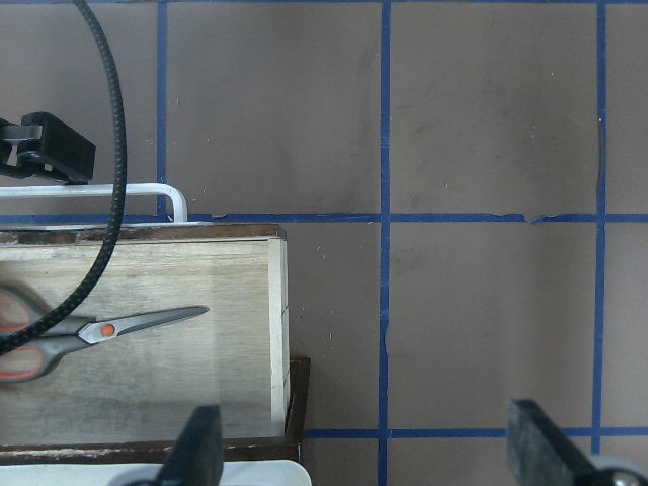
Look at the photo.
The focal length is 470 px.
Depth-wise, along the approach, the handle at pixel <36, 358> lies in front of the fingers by 0.214 metres.
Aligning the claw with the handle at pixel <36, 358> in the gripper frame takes 0.249 metres to the left and 0.058 metres down.
